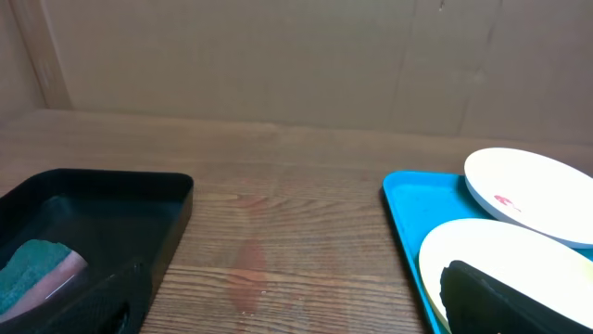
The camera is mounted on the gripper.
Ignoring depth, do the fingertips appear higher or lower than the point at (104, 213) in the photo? In the photo, the fingertips appear lower than the point at (104, 213).
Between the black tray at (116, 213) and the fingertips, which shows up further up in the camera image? The black tray at (116, 213) is further up in the camera image.
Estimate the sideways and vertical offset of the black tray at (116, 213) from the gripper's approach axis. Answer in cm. The gripper should go 21.3 centimetres to the left and 13.1 centimetres down.
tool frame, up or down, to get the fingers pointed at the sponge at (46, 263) In the gripper frame, the vertical direction toward the sponge at (46, 263) is down.
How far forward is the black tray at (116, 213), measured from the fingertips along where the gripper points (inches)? Estimated 8.7 inches.
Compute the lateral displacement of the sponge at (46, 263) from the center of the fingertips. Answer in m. About 0.214 metres to the left, I think.
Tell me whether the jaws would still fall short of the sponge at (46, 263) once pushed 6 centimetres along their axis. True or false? true
